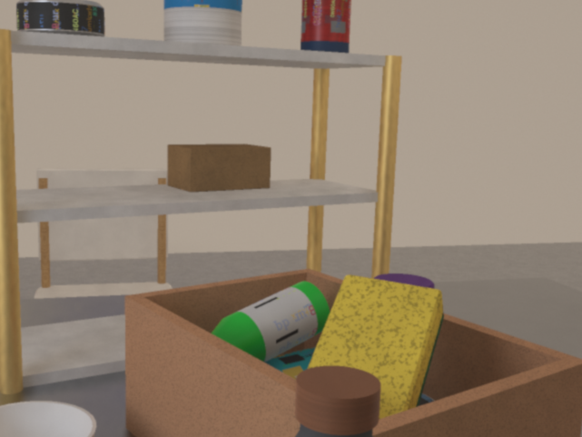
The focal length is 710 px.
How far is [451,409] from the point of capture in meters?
0.400

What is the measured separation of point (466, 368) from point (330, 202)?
338mm

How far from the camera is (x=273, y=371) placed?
44.4 cm

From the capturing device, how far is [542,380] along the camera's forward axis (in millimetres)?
453

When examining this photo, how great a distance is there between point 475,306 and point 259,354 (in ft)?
1.829

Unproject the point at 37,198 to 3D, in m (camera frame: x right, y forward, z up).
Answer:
(-0.269, 0.743, 0.021)

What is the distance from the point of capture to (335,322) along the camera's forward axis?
0.483m

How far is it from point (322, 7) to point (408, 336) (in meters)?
0.503

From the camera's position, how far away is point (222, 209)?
2.545ft

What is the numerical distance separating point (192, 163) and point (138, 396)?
31.7cm

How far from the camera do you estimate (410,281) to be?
2.219 ft

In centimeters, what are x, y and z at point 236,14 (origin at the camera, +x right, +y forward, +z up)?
(-6.0, 78.4, 22.4)

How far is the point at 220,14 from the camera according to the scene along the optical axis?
0.766 m

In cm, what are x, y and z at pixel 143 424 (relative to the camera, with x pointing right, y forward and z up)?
(-12.4, 58.8, -17.2)

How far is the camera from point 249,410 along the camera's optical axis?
0.454m

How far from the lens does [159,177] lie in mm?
2354
